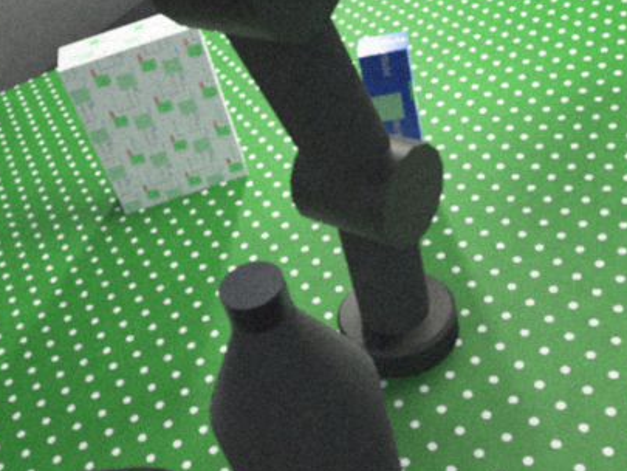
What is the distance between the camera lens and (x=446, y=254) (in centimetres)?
78.7

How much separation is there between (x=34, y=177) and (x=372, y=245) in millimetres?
649

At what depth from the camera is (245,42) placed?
0.464 m

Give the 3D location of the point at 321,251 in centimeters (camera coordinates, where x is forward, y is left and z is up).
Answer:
(83.3, -0.8, -1.7)

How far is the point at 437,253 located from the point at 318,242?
13.0cm

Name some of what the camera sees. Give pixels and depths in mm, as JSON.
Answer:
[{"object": "box", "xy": [152, 110], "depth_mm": 892}, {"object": "bottle", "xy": [318, 459], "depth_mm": 362}]

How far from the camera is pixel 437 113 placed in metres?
0.979

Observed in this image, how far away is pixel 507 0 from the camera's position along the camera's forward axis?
1157 millimetres

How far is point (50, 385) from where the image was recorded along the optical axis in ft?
2.530

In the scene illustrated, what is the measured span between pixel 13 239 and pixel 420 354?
0.575 meters

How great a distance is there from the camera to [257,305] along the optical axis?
1.098ft

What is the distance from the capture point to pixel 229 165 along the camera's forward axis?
3.143 ft

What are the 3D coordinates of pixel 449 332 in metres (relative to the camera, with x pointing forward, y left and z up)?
(0.675, -0.115, -0.082)

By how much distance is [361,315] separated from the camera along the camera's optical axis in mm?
689
